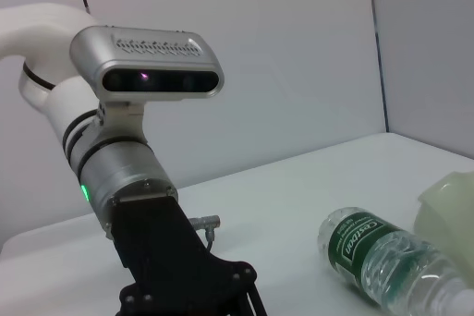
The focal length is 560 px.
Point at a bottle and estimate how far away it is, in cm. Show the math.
Pixel: (395, 269)
Opposite edges: (383, 308), (432, 246)
Span in the image = √((432 - 383)² + (308 - 246)²) = 79 px
Physical span ≈ 5.9 cm
Distance from the camera = focal length · physical span / span in the image = 560 · 5.9 / 79 = 41.8 cm
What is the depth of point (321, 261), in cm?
53.2
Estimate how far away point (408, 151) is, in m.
0.786
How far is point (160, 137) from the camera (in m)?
0.808
